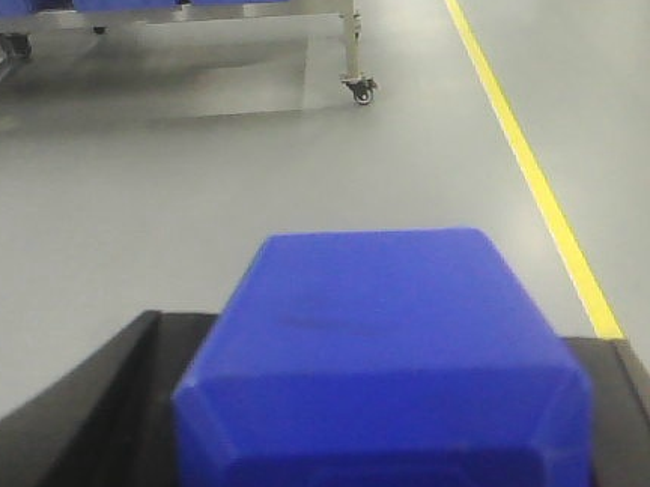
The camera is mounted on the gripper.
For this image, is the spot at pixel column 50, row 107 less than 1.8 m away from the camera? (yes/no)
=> no
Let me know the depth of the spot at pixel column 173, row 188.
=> 2.26 m
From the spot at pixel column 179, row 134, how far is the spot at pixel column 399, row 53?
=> 0.99 m
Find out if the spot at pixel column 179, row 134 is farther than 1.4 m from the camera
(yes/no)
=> yes
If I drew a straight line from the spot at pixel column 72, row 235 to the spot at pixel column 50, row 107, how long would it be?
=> 0.91 m
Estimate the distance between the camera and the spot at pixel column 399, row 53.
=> 2.98 m
